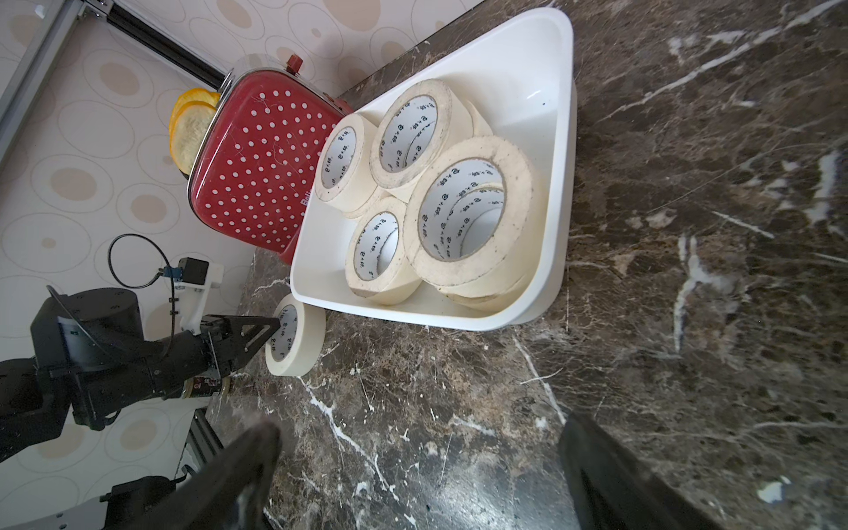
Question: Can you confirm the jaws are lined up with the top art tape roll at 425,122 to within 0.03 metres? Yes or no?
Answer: No.

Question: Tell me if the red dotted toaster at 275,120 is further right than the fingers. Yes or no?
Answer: No.

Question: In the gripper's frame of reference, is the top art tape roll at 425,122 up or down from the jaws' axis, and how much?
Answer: In gripper coordinates, the vertical correction needed to align with the top art tape roll at 425,122 is 0.071 metres up.

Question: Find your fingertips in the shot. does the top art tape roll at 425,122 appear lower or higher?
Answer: In the shot, the top art tape roll at 425,122 appears higher than the fingertips.

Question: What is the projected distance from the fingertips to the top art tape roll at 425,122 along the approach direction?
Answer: The approach-axis offset between the TCP and the top art tape roll at 425,122 is 0.307 metres.

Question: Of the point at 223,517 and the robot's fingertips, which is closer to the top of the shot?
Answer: The robot's fingertips are nearer the top of the shot than the point at 223,517.

